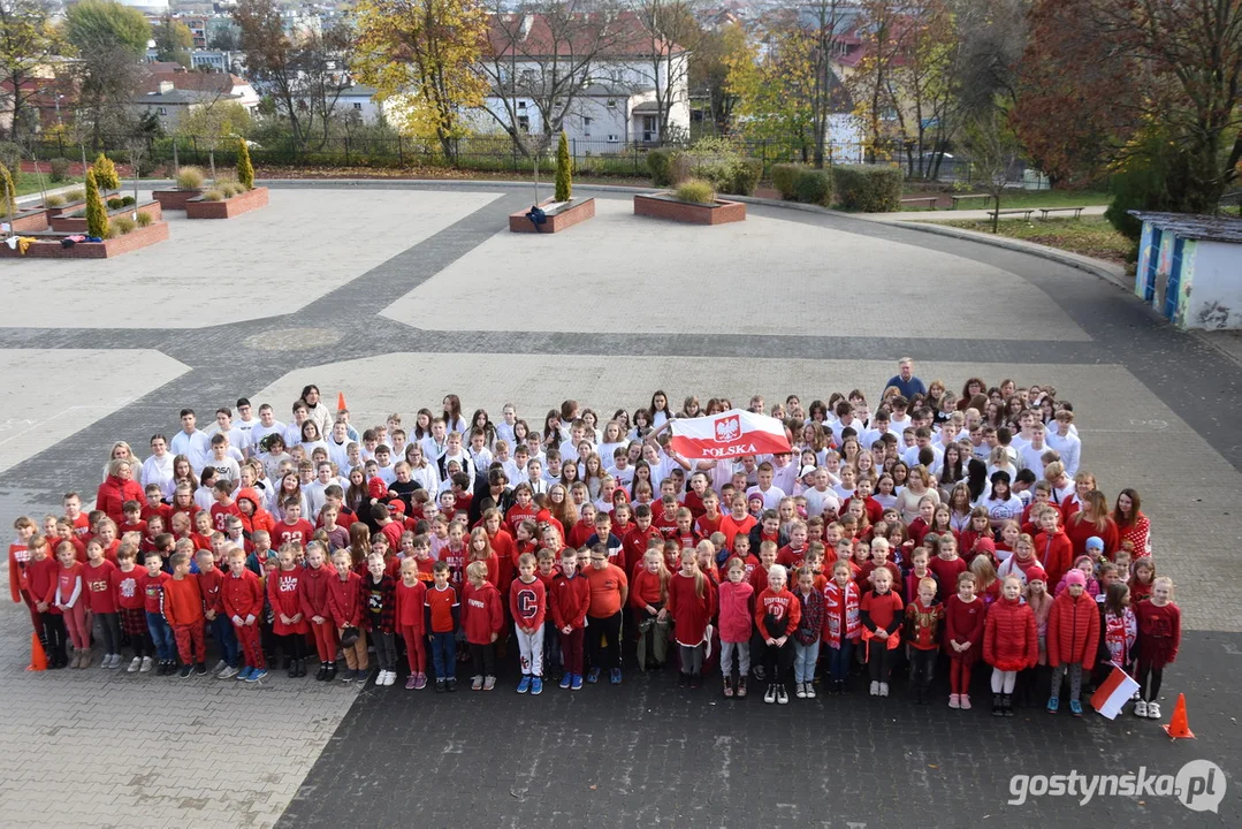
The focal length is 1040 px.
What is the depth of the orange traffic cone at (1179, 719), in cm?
745.3
